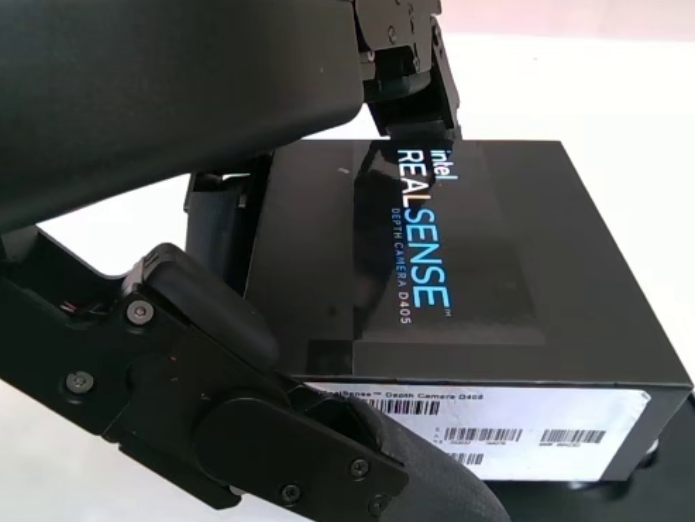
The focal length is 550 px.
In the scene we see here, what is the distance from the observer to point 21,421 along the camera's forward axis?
0.627ft

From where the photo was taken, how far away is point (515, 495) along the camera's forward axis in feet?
0.49

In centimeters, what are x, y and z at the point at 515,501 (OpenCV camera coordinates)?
(4.3, 6.2, 14.8)

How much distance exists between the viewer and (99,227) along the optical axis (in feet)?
0.90

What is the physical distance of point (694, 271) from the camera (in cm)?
26.6

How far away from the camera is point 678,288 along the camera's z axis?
25.9 centimetres

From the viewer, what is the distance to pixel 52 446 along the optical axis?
0.610 ft

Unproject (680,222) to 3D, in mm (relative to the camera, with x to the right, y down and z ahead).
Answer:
(169, -20, 290)

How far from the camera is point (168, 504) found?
17.6 cm

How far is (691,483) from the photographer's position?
154mm

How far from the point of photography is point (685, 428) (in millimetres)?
165
